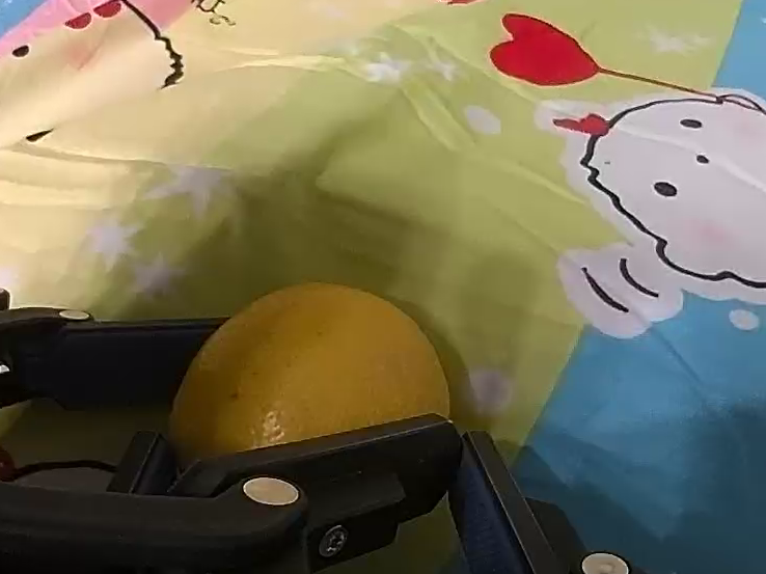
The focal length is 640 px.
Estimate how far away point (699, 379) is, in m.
0.12
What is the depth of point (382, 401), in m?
0.11
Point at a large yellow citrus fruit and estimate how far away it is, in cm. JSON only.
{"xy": [315, 359], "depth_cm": 11.6}
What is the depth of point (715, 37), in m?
0.22
